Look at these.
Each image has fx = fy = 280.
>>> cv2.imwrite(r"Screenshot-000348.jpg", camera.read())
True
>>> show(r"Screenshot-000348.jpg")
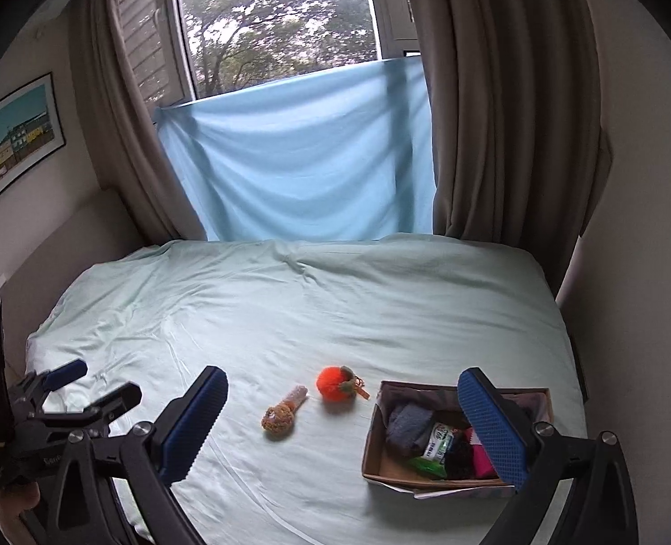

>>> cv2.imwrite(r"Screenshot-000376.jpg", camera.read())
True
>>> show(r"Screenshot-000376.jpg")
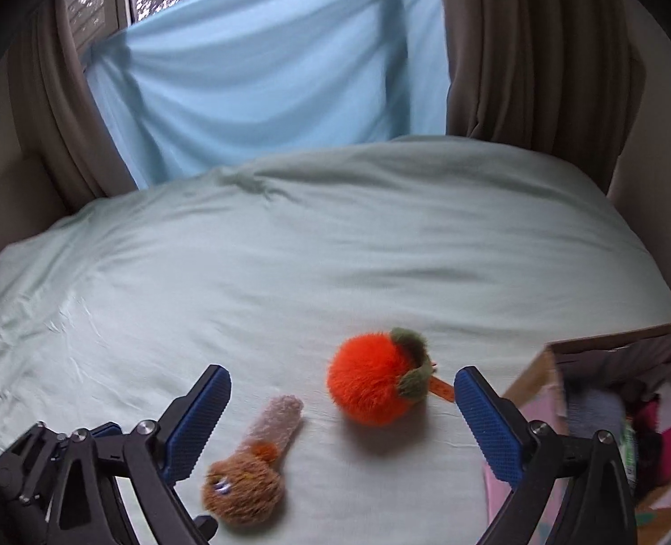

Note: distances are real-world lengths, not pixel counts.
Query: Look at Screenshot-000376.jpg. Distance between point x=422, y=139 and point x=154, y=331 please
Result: 609 mm
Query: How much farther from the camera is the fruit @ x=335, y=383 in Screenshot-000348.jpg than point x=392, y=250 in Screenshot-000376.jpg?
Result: 164 mm
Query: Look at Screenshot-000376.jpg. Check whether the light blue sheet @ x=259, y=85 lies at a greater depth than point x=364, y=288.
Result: Yes
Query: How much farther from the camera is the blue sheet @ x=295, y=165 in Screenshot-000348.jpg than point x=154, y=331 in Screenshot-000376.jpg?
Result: 770 mm
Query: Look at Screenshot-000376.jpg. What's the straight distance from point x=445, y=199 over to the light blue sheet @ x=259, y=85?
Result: 670 mm
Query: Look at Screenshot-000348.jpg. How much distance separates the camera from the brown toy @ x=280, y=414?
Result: 480 mm
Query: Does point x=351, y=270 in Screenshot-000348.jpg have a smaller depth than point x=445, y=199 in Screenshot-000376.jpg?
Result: No
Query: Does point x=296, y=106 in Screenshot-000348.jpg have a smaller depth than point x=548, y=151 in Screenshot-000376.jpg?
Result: No
